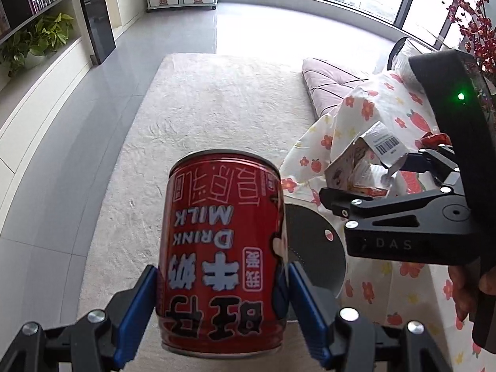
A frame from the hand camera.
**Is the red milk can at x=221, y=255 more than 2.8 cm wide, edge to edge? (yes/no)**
Yes

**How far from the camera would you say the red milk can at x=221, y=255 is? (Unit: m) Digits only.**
0.090

